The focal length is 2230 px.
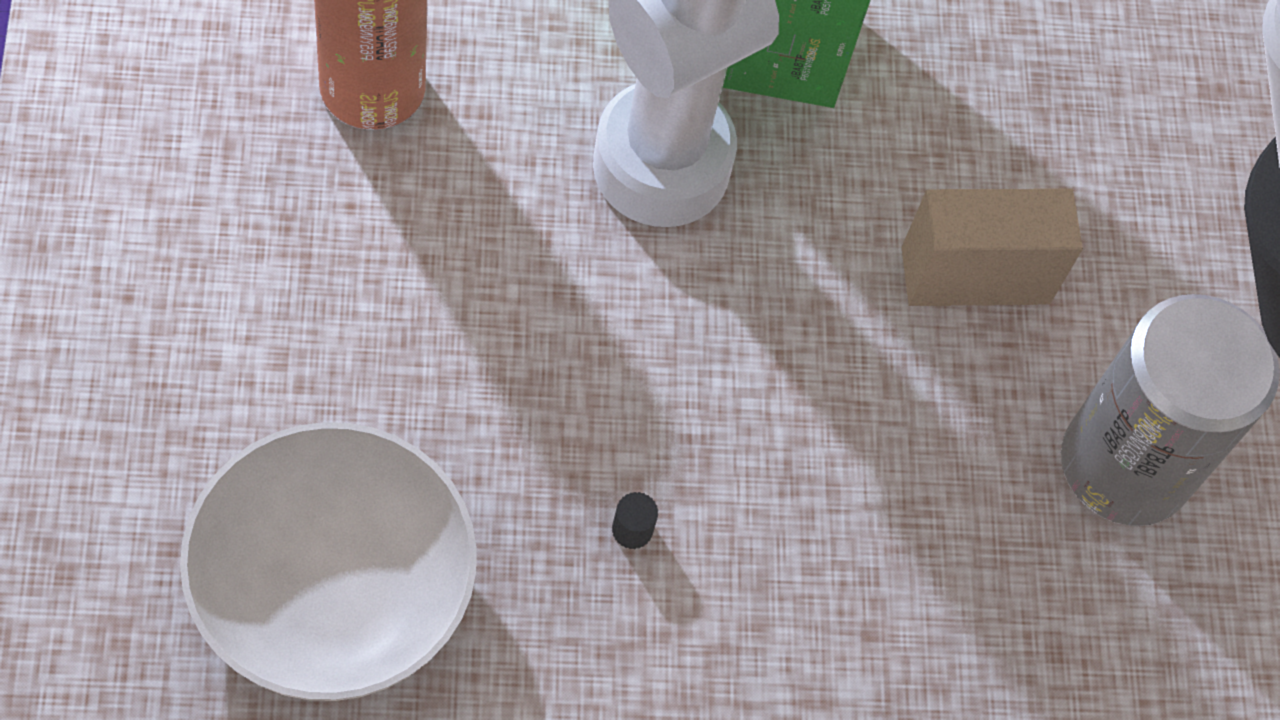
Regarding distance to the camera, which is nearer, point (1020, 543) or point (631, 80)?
point (1020, 543)

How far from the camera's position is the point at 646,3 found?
968 mm

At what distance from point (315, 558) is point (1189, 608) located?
1.338ft

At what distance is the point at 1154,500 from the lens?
3.377 ft

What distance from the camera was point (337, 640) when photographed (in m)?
1.00

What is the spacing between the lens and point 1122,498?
1.03 meters

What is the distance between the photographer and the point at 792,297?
43.22 inches

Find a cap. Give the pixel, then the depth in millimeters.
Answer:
(635, 520), 1015 millimeters

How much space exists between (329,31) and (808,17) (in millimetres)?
229

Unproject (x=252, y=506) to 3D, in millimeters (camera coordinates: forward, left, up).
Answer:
(1009, 175, -66)

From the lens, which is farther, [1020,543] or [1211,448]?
[1020,543]

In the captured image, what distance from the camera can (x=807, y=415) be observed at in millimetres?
1071

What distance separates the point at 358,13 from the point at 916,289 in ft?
0.98

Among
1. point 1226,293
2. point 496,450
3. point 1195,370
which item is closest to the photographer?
point 1195,370

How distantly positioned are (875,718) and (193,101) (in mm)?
451

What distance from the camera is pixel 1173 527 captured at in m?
1.07

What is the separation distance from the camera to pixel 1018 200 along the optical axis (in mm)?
1063

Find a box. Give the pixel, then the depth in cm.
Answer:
(990, 246), 105.1 cm

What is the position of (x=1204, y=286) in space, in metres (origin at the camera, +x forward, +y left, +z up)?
(1.124, -0.284, 0.037)
